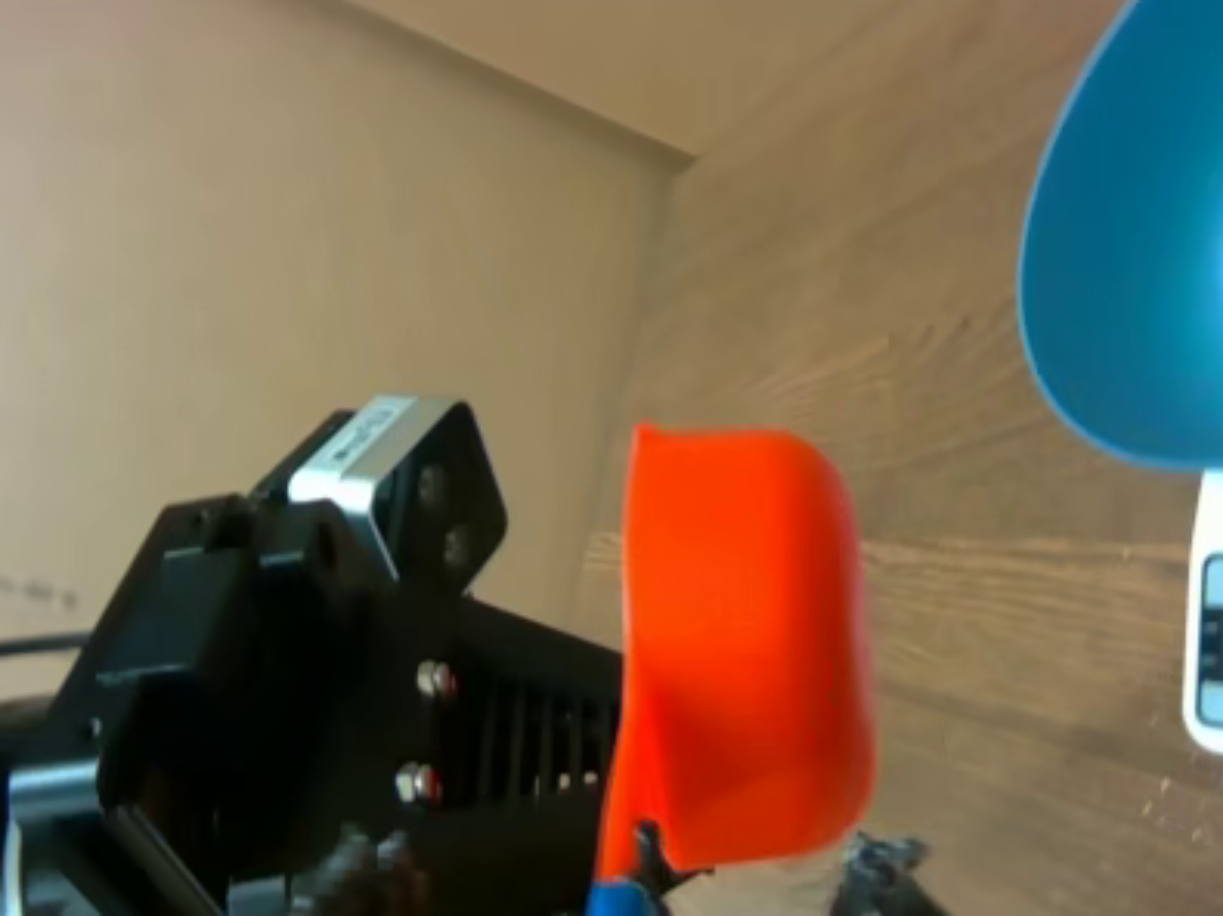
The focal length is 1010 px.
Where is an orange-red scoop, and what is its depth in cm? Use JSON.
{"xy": [747, 719], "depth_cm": 11.1}
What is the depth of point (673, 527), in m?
0.114
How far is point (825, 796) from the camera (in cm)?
11.8
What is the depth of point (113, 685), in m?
0.137
